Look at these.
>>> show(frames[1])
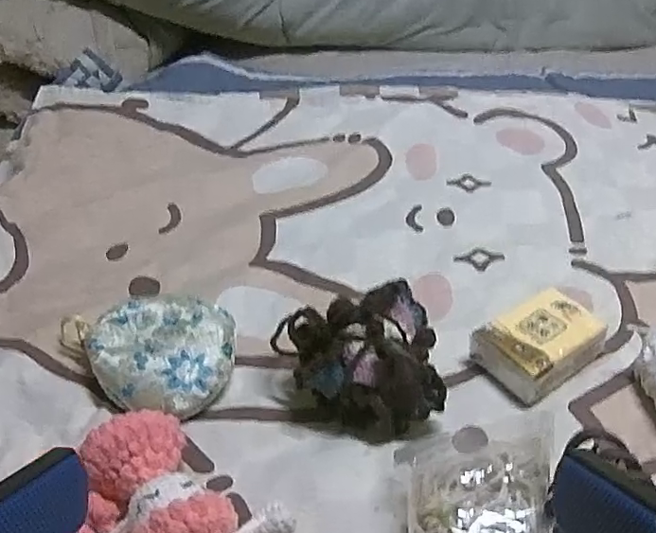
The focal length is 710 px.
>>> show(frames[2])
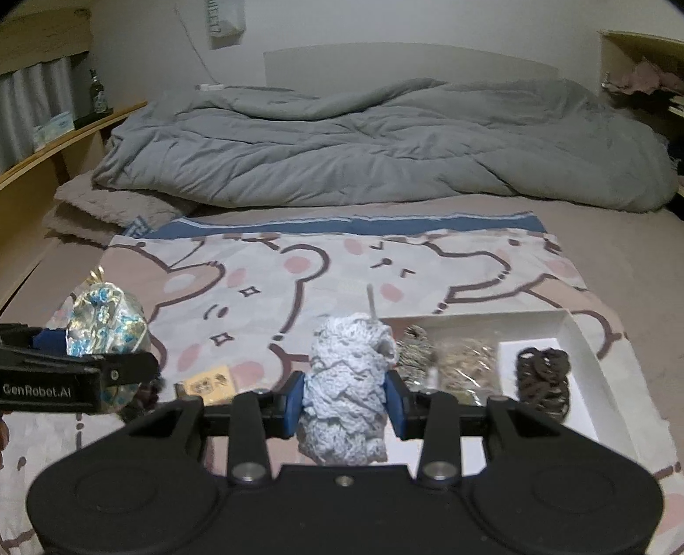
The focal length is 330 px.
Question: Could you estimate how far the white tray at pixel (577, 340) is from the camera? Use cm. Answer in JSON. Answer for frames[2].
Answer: {"result_cm": 31.6}

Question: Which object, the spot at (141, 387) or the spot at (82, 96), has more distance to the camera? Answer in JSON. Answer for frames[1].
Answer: {"result": "spot at (82, 96)"}

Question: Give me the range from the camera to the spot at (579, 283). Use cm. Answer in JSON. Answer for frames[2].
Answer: {"result_cm": 43.7}

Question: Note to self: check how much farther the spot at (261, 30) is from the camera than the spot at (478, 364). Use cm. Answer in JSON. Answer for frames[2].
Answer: {"result_cm": 64.9}

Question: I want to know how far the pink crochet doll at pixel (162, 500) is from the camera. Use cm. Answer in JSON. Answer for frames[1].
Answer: {"result_cm": 31.7}

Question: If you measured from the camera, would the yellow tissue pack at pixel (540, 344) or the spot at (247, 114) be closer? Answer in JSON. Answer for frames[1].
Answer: {"result": "yellow tissue pack at pixel (540, 344)"}

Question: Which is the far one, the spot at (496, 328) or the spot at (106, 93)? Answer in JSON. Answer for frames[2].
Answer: {"result": "spot at (106, 93)"}

